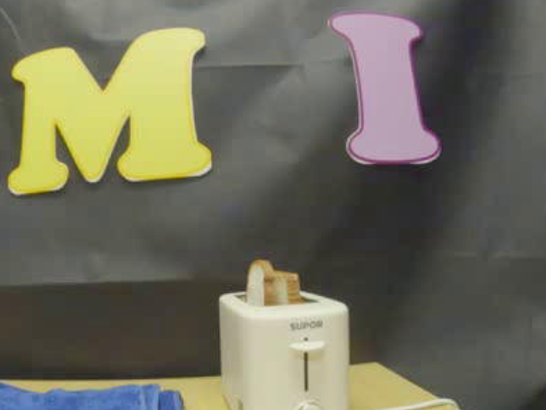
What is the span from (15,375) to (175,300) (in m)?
0.34

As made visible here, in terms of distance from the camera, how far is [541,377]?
621mm

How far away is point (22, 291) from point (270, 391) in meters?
0.48

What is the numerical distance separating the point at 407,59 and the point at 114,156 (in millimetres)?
517

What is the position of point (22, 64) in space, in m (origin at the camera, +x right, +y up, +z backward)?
(-0.443, 0.334, -0.745)

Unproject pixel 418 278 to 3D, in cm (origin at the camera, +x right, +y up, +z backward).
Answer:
(23.6, -12.2, -70.6)

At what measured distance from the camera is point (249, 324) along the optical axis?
17.83 inches

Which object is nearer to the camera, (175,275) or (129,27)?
(175,275)

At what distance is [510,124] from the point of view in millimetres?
707

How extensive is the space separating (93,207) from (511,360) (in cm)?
73.7

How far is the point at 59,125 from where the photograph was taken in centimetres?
72.4

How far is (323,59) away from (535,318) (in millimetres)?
586

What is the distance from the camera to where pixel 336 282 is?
0.70 metres

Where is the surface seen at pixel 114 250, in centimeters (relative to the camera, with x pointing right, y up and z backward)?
(-24.7, -7.4, -68.9)

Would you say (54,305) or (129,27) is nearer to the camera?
(54,305)

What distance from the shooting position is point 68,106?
28.68 inches

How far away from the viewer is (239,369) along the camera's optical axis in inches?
18.48

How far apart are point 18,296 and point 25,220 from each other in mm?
148

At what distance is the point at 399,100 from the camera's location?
0.72 metres

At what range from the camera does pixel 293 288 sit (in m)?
0.55
